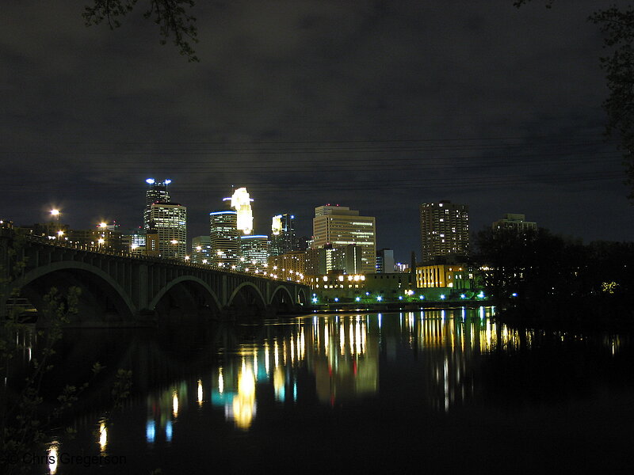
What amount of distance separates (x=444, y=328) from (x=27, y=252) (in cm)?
5013

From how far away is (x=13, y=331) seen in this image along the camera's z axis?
914 centimetres

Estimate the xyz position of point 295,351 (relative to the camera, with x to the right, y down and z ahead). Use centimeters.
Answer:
(-174, 910, 4588)

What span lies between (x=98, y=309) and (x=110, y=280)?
27.9 feet

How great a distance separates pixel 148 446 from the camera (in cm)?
1667

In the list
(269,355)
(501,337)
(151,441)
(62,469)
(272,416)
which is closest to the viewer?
(62,469)

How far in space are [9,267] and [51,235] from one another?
15263 millimetres

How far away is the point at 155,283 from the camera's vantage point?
249ft

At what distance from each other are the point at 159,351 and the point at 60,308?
38.2 m

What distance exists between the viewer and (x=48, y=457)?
15.3 m

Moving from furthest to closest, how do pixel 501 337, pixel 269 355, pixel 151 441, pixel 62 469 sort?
pixel 501 337 > pixel 269 355 > pixel 151 441 > pixel 62 469

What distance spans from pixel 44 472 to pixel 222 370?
1960 cm

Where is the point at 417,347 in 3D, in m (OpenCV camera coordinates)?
(8.34, 9.13, 47.69)

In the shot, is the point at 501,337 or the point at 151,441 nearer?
the point at 151,441

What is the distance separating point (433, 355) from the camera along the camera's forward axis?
40.2 metres

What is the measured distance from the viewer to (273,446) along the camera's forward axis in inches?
652

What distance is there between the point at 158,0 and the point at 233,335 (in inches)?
2358

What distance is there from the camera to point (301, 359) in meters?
39.3

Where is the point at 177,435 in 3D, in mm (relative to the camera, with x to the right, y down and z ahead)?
(-4353, 6178, 17844)

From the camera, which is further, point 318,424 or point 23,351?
point 23,351

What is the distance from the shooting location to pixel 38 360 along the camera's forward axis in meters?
38.2

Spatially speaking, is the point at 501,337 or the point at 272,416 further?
the point at 501,337

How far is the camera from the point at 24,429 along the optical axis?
9367 millimetres
